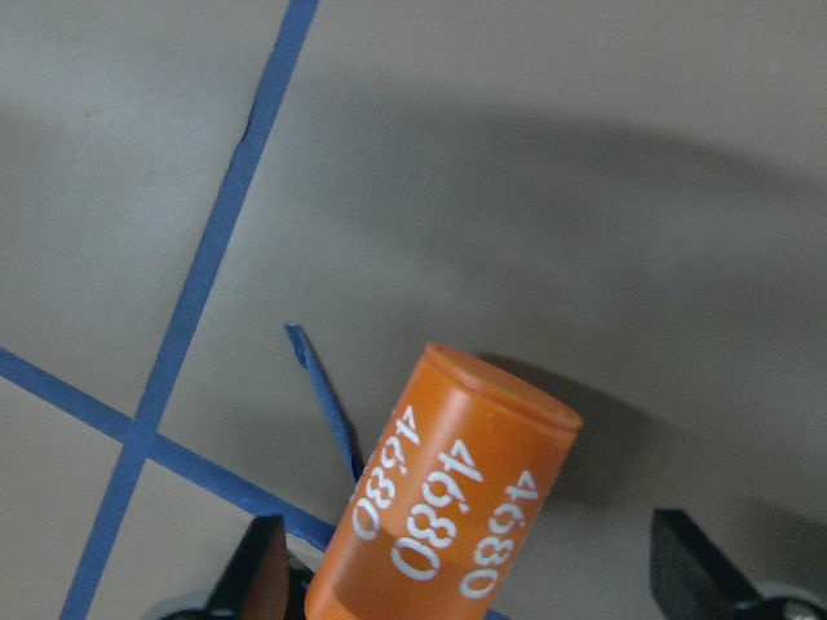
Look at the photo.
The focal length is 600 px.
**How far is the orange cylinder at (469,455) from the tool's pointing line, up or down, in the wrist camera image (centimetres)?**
up by 2.5

